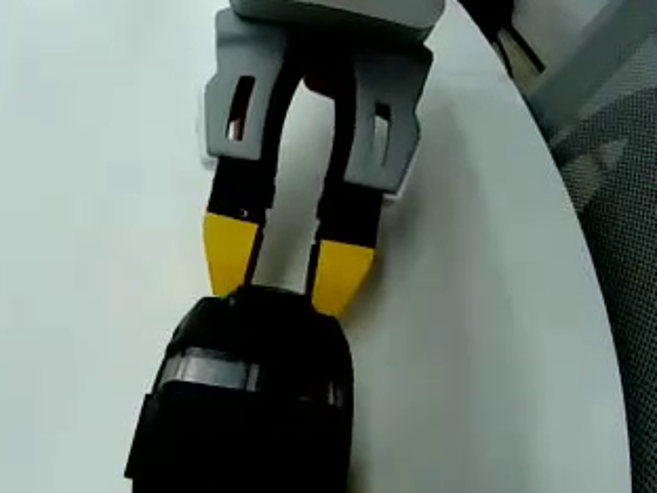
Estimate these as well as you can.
Of the pair the spot at column 411, row 367 and the case at column 239, row 439, the one farther out is the spot at column 411, row 367.
The distance from the case at column 239, row 439 to the spot at column 140, row 388 is 10.5 cm.
The spot at column 45, row 464 sits 13.1 cm from the camera.
How much farther the spot at column 173, row 163 is than the spot at column 1, row 296 from the camera: 6.8 cm.
From where the picture was taken, the spot at column 43, row 367 is about 15.5 cm away.
The actual distance between the spot at column 173, row 163 and the spot at column 43, row 367 is close to 13.3 cm.
The picture puts the spot at column 140, row 388 at a depth of 15.9 cm.
